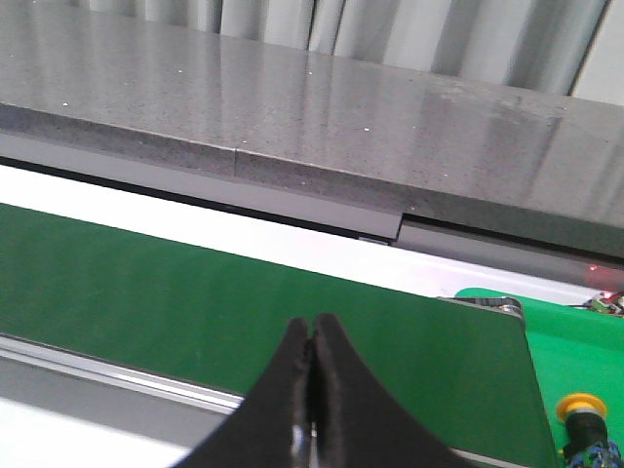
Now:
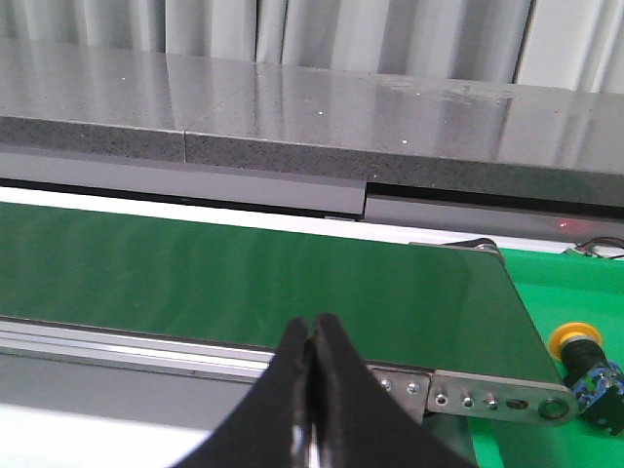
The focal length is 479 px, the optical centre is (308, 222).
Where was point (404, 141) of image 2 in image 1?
[445, 174]
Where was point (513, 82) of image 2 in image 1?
[569, 94]
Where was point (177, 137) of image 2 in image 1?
[229, 154]
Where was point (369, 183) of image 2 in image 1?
[405, 214]
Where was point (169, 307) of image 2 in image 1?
[215, 353]
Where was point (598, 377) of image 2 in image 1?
[595, 455]
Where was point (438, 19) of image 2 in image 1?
[498, 23]
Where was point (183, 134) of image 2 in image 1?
[235, 151]
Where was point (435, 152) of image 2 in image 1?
[474, 191]
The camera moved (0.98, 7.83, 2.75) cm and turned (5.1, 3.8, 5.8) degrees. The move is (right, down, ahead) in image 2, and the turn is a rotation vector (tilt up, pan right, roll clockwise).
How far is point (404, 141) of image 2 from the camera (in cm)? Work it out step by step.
Match in image 1: (445, 174)
Lens distortion: small
With the camera's turn undone = (445, 174) rotated by (-5.1, -3.8, -5.8) degrees = (407, 205)
Parallax in y = 205 - 141 = 64 px
Pixels from centre = 205 - 222 = -17 px
Depth = (focal length * move down - pixels from centre * move ahead) / parallax = (479 * 7.83 - (-17) * 2.75) / 64 = (3750.57 - (-46.75)) / 64 = 3797.32 / 64 = 59.3 cm
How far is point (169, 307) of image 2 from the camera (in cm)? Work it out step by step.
Match in image 1: (215, 353)
Lens distortion: small
With the camera's turn undone = (215, 353) rotated by (-5.1, -3.8, -5.8) degrees = (195, 413)
Parallax in y = 413 - 307 = 106 px
Pixels from centre = 413 - 222 = 191 px
Depth = (focal length * move down - pixels from centre * move ahead) / parallax = (479 * 7.83 - 191 * 2.75) / 106 = (3750.57 - 525.25) / 106 = 3225.32 / 106 = 30.4 cm
